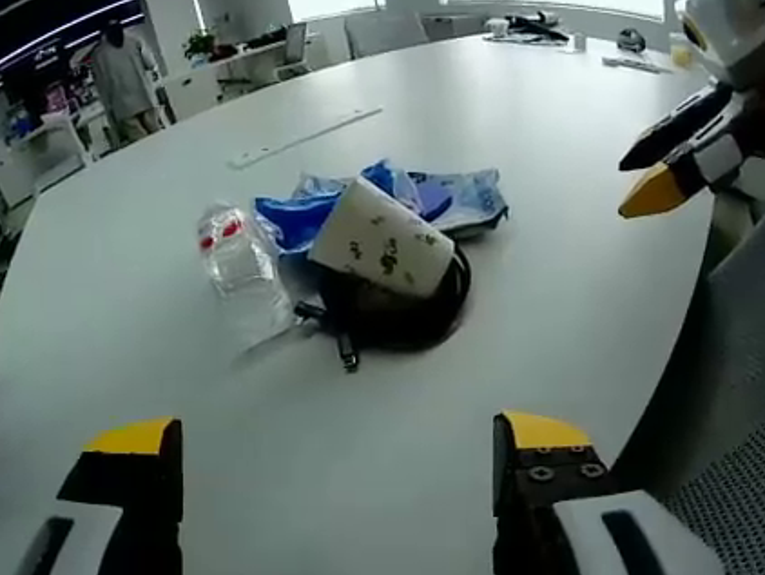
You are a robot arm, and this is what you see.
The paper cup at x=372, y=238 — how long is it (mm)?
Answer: around 82 mm
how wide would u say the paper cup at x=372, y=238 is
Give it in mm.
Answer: It measures about 51 mm.
